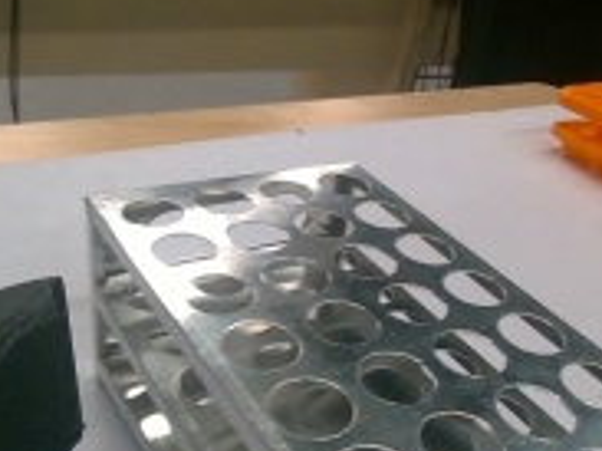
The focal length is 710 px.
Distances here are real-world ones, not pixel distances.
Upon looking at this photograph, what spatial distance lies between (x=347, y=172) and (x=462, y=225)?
0.533 feet

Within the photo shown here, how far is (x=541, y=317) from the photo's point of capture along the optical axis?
19.6 centimetres

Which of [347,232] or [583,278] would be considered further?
[583,278]

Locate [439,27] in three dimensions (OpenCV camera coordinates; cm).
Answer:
(37.1, -52.2, 192.6)

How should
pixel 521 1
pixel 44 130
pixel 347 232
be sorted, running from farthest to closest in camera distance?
pixel 521 1 > pixel 44 130 > pixel 347 232

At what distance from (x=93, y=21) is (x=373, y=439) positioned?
155.2 centimetres

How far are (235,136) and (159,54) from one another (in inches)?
47.39

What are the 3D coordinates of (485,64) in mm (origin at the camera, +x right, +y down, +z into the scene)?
(401, -347, 1552)

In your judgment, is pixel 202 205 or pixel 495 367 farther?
pixel 202 205

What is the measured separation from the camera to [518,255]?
38.5cm

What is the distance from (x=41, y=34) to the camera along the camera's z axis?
1.52m

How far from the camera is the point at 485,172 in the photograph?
1.582 feet

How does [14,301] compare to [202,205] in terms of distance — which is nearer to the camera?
[14,301]

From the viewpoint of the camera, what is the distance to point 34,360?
8.1 centimetres

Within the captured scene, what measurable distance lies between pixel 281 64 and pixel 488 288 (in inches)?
65.57

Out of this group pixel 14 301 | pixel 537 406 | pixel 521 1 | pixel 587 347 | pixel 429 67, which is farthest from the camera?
pixel 429 67

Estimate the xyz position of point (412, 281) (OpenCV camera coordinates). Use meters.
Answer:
(0.032, 0.016, 0.203)

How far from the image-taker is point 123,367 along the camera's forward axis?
0.24 meters

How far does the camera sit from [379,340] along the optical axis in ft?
0.58

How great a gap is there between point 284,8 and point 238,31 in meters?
0.13

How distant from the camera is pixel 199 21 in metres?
1.67

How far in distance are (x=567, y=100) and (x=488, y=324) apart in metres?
0.37

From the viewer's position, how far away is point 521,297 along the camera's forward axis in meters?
0.20
